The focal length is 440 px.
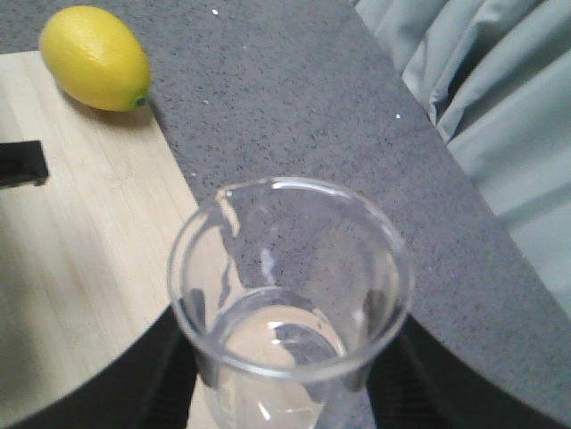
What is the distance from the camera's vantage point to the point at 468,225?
48.8 centimetres

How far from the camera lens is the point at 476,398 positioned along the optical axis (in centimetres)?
6.9

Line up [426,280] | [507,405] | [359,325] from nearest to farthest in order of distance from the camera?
[507,405], [359,325], [426,280]

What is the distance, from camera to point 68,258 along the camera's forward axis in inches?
11.56

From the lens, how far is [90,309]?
285mm

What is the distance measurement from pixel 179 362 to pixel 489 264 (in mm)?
452

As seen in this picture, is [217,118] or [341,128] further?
[341,128]

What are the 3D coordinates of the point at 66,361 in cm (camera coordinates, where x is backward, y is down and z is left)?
(-26.6, 9.4, 13.4)

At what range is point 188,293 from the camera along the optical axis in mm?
97

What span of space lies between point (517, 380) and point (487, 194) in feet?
0.69

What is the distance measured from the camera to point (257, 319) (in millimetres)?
130

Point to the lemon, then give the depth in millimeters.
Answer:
(94,57), 300 millimeters

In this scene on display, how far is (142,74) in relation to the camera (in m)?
0.32

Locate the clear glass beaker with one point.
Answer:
[291,286]

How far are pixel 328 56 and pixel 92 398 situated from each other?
0.51m

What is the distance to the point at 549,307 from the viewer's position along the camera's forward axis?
47.7cm

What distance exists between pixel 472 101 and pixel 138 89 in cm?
35.5

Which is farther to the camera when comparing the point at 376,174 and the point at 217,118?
the point at 376,174

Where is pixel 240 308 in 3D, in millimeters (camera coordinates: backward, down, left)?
(-128, 30, 14)
